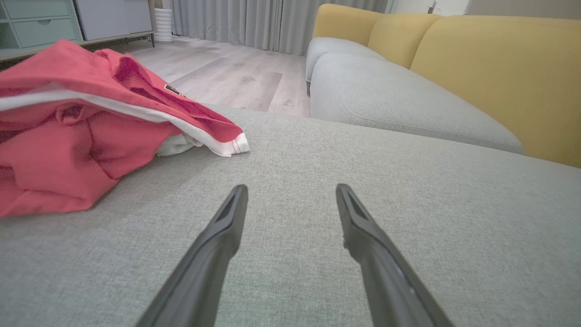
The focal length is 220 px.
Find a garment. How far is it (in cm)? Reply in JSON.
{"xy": [82, 136], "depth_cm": 16.9}
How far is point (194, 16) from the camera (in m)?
3.123
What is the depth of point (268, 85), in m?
1.835
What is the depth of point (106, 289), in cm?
13.1
